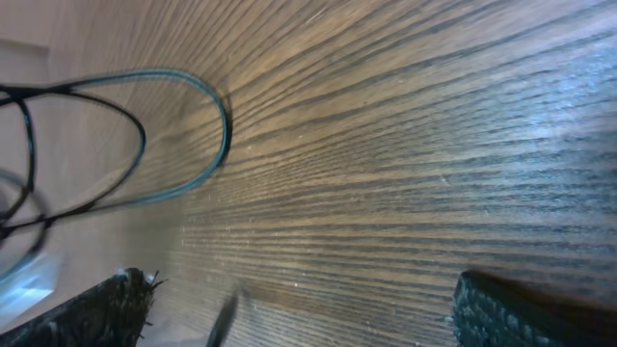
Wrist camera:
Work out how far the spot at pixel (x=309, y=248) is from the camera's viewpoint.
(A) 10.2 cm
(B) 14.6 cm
(B)
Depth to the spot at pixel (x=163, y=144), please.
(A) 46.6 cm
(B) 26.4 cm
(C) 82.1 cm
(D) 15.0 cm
(B)
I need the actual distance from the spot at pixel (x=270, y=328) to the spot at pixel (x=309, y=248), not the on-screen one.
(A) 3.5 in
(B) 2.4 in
(B)
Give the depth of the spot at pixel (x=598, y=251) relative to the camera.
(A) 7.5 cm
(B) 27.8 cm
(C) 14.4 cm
(A)
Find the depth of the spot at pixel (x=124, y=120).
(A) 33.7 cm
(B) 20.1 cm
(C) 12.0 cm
(A)
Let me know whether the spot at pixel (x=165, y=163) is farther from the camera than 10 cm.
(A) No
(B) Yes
(B)
